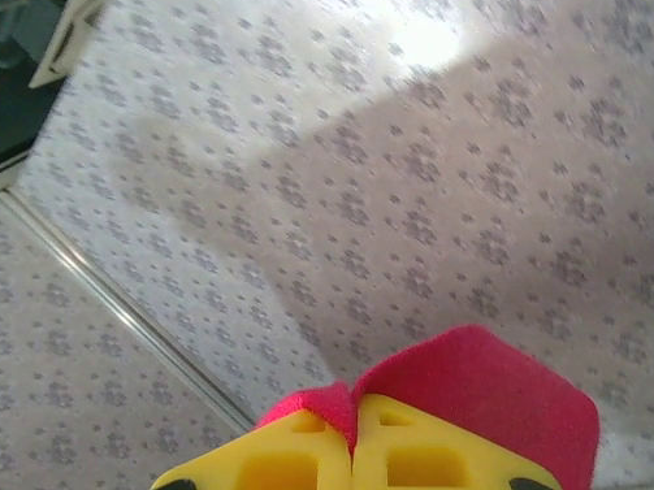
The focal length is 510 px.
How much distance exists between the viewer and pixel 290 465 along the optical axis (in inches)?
2.88

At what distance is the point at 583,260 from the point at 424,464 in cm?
54.0

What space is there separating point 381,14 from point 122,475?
0.821 meters

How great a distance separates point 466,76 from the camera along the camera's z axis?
0.482 meters

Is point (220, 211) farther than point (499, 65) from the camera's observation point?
Yes

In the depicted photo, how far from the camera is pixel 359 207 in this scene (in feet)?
2.060

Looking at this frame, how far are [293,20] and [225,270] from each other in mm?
415

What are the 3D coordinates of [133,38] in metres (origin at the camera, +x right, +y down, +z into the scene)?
(-0.237, -0.253, 0.620)

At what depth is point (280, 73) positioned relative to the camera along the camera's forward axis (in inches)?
22.26

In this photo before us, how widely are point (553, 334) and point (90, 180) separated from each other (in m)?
0.716

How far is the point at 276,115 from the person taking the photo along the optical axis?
60.0cm

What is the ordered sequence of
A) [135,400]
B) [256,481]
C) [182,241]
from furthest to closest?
[135,400] → [182,241] → [256,481]

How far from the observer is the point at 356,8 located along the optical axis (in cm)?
48.8

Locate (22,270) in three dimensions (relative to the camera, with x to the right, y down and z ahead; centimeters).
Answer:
(-52.6, 4.4, 89.3)

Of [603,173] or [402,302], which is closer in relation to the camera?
[603,173]

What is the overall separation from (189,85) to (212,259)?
0.283 m

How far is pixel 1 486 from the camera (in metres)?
0.757

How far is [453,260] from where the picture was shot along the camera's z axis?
615 mm

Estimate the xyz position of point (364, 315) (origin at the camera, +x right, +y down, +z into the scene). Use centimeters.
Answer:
(5.5, 10.1, 73.5)

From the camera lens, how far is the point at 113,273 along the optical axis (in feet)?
3.101

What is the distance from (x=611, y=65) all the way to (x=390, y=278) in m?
0.359

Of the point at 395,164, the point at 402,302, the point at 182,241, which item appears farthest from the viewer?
the point at 182,241

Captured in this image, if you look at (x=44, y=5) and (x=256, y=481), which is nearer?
(x=256, y=481)
